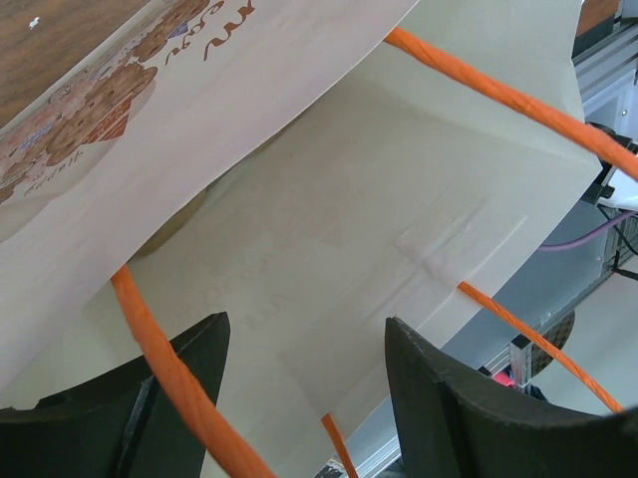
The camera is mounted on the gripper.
Q: Tell me the distance from the viewpoint to the orange handle at pixel (163, 369). Answer in a sentence.
A: The distance between the lens and the orange handle at pixel (163, 369) is 8.5 cm.
Q: Tell me the sideways distance I'd have to cover to line up with the orange handle at pixel (163, 369). Answer in a sentence.
A: The arm's lateral step to align the jaws with the orange handle at pixel (163, 369) is 2.8 cm to the left.
